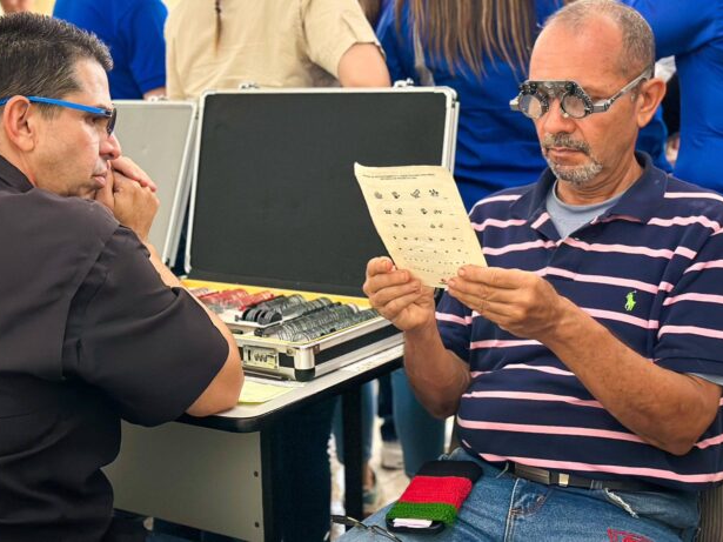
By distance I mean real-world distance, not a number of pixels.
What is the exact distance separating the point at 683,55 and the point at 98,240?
56.9 inches

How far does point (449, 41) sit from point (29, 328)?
4.59ft

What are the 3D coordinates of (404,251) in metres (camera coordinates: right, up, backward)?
(0.07, 0.03, -1.65)

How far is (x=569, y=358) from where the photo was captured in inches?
63.6

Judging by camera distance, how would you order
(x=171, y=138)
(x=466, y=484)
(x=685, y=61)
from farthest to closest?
(x=171, y=138) → (x=685, y=61) → (x=466, y=484)

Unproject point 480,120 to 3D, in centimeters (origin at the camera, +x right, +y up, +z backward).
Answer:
(31, 39, -255)

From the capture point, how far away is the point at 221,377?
5.34 ft

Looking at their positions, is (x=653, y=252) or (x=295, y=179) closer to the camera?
(x=653, y=252)

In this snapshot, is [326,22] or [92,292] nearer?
[92,292]

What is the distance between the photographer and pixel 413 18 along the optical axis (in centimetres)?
253

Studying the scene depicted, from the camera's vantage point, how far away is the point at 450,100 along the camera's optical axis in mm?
2271

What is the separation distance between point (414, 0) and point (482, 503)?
1.31 meters

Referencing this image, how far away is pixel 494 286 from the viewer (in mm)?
1541

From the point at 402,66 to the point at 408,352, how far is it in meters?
1.07

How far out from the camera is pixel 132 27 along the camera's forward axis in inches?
118

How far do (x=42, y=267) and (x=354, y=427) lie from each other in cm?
93

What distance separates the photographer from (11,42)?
5.55 ft

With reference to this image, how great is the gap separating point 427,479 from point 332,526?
2.08 feet

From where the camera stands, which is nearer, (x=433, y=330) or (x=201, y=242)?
(x=433, y=330)

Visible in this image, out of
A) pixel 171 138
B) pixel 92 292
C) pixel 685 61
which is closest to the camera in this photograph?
pixel 92 292

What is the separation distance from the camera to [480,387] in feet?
6.18

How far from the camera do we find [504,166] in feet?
8.40

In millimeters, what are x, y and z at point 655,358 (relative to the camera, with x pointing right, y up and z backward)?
(500, -148, -1693)
